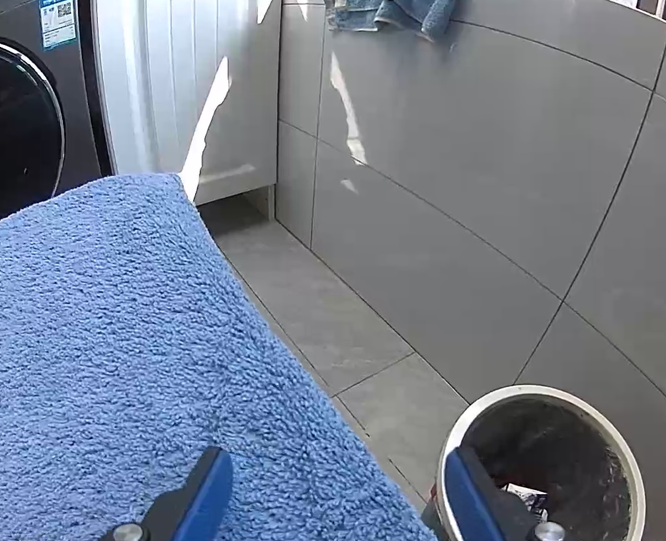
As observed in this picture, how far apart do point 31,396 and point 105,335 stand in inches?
1.77

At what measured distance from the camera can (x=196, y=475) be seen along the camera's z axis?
0.090m

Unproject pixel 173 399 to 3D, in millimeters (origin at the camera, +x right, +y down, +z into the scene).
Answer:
(-61, 47, 140)

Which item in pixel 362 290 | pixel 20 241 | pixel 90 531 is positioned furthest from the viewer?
pixel 362 290

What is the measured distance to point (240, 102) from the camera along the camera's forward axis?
0.880 meters

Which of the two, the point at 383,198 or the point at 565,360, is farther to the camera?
the point at 383,198

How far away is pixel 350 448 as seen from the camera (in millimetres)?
135

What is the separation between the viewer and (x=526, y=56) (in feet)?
1.351

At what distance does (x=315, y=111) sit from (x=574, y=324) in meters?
0.651

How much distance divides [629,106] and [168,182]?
454 millimetres

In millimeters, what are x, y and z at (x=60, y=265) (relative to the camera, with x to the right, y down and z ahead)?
(-157, -10, 199)

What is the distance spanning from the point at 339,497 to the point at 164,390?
78mm

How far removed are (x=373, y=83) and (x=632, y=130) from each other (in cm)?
43.9

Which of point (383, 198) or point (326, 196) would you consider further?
point (326, 196)

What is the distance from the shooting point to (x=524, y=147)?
46.7cm

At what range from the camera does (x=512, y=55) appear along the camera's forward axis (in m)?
0.427

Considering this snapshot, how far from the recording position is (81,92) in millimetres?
624

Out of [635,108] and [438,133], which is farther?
[438,133]

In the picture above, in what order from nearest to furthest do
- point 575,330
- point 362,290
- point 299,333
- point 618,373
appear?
1. point 618,373
2. point 575,330
3. point 299,333
4. point 362,290

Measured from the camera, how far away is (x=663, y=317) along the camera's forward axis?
0.355 meters

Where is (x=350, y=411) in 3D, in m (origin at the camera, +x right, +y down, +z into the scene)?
(0.031, 0.246, 0.684)

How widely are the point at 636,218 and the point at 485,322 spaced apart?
1.021 feet

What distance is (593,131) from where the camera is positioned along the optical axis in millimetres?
377
